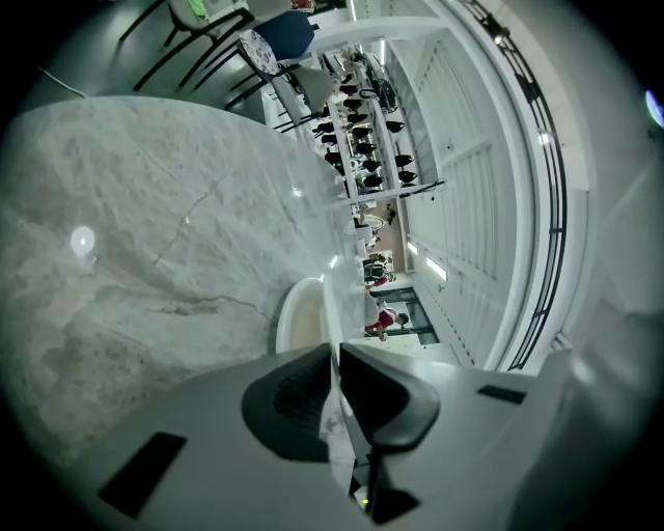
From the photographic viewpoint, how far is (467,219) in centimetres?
212.0

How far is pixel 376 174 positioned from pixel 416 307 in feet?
12.637

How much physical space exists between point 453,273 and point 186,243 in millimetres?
3882

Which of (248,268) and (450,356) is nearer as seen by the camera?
(248,268)

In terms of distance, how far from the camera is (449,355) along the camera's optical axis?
254.1cm

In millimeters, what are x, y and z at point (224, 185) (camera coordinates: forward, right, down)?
(99, -82, -64)

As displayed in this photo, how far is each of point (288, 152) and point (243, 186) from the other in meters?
0.147

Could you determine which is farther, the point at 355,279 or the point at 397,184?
the point at 397,184

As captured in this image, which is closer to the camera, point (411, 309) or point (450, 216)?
point (450, 216)

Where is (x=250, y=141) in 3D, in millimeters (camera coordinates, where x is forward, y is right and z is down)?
(127, -85, -133)

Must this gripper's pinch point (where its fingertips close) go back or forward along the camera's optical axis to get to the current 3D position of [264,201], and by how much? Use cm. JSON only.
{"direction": "forward", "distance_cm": 3.6}

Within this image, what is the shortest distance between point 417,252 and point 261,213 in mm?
4937

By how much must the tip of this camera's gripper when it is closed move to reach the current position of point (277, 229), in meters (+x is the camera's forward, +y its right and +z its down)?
(0.055, -0.068, -0.095)

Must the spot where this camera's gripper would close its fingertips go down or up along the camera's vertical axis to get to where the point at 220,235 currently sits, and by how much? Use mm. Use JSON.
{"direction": "up", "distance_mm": 75}

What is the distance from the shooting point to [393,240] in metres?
4.784

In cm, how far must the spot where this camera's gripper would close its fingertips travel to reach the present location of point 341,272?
33.3

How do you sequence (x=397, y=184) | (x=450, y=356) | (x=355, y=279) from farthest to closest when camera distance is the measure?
(x=450, y=356) → (x=397, y=184) → (x=355, y=279)

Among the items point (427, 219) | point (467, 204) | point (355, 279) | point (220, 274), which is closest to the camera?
point (220, 274)

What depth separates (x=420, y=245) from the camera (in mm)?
4251

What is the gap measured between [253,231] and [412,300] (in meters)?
4.979

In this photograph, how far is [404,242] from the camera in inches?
186.13

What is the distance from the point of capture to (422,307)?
4.119m

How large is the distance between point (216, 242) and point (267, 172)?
111 mm

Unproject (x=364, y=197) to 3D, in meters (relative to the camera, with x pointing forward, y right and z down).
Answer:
(1.338, 0.301, -0.640)

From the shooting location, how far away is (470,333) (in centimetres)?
230.1

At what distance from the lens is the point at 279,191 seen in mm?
177

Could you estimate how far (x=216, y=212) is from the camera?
92 mm
